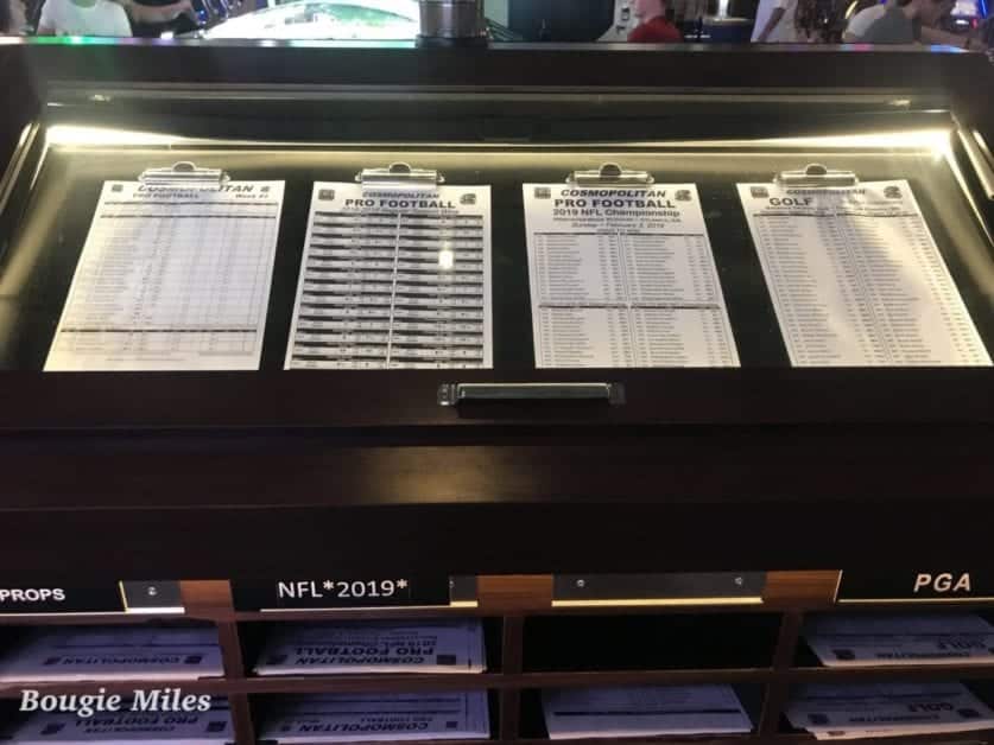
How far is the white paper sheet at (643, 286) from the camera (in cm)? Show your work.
Edges: (528, 276), (719, 276)
Physical size ~ 25.5 cm
Size in pixels = 719 - 528 = 191 px
Focal length ~ 820 px
Distance from the camera = focal length * physical size / size in pixels = 820 * 25.5 / 191 = 109.5 cm
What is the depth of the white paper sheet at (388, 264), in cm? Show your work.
Edges: (298, 274), (491, 274)
Physical size ~ 25.5 cm
Size in pixels = 491 - 298 = 193 px
Distance from the camera = focal length * physical size / size in pixels = 820 * 25.5 / 193 = 108.3 cm
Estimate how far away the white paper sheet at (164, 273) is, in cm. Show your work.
Edges: (45, 370), (283, 181)
Physical size ~ 39.6 cm
Size in pixels = sqrt((283 - 45)**2 + (370 - 181)**2) = 304 px
Distance from the camera = focal length * physical size / size in pixels = 820 * 39.6 / 304 = 106.8 cm
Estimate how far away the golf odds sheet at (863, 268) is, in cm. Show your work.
Edges: (737, 185), (990, 364)
Physical size ~ 41.9 cm
Size in pixels = sqrt((990 - 737)**2 + (364 - 185)**2) = 310 px
Distance from the camera = focal length * physical size / size in pixels = 820 * 41.9 / 310 = 110.8 cm
